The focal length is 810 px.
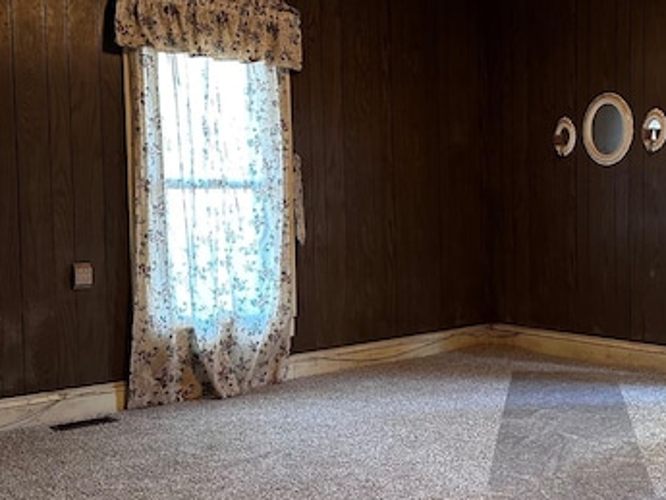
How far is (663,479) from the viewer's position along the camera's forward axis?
3.03 m

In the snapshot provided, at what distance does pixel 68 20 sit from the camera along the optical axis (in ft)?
14.4

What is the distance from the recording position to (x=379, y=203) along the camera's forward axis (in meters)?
5.64

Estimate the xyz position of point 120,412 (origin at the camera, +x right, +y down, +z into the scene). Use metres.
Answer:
(-1.11, 0.85, 4.49)

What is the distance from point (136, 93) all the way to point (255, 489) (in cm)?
233

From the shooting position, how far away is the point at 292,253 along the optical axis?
16.8ft

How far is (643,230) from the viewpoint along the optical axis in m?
5.04

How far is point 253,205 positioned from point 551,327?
7.71ft

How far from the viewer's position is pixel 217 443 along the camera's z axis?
384 centimetres

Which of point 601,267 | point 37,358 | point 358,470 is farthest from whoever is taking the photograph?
point 601,267

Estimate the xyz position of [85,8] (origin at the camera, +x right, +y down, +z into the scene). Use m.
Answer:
(-1.29, -1.28, 4.44)

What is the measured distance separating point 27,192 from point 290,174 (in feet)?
4.95

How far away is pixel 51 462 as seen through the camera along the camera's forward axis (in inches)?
144

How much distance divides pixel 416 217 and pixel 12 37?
283 centimetres

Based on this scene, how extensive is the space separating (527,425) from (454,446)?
0.49 m

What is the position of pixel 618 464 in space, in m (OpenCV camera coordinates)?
(1.17, 0.88, 3.23)

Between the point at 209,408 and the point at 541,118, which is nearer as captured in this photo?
the point at 209,408

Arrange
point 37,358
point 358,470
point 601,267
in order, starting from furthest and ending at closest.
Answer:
point 601,267, point 37,358, point 358,470

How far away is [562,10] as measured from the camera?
5.49m

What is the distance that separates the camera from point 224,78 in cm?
480

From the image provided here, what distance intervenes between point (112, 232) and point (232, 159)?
79 centimetres

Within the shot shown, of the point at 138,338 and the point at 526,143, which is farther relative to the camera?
the point at 526,143

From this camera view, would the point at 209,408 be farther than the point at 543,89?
No
